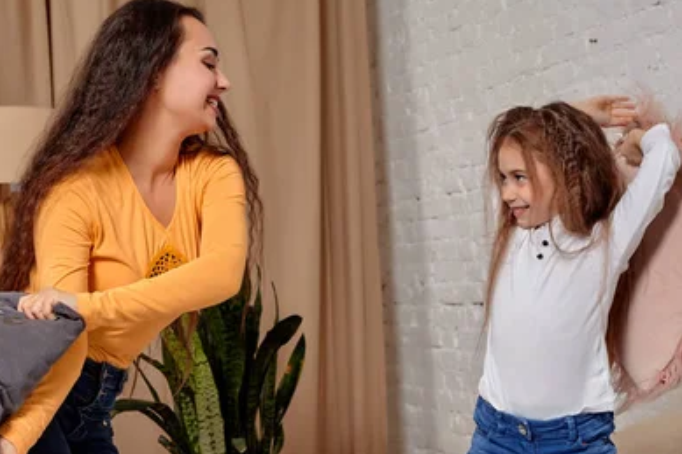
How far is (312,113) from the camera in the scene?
4125 mm

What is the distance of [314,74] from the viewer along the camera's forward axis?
13.6ft

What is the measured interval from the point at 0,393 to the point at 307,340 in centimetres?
250

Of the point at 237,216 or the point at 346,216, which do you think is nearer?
the point at 237,216

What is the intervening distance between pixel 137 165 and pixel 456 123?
206 cm

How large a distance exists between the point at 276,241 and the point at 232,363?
882 mm

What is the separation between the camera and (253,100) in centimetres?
405

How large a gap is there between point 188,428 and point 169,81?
1511 mm

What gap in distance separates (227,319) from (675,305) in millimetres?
1523

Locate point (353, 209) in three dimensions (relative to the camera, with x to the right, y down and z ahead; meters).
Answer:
(0.05, -0.07, 4.21)

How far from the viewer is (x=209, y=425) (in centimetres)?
317

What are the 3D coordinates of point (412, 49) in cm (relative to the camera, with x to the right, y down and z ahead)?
(26, -65, 415)

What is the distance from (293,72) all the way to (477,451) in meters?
2.32

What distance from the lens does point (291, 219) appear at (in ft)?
13.5

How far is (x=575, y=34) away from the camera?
11.0 ft

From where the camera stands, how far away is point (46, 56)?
12.2ft

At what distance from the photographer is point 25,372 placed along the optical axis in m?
1.61

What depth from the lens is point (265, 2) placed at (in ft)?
13.6

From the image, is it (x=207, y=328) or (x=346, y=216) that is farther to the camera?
(x=346, y=216)

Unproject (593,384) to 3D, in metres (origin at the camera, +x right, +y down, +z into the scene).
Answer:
(0.46, 0.29, 2.06)

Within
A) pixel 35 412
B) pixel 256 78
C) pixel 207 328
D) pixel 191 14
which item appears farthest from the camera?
pixel 256 78

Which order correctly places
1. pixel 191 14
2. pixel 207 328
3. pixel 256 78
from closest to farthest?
pixel 191 14 < pixel 207 328 < pixel 256 78

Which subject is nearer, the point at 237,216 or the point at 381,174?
the point at 237,216
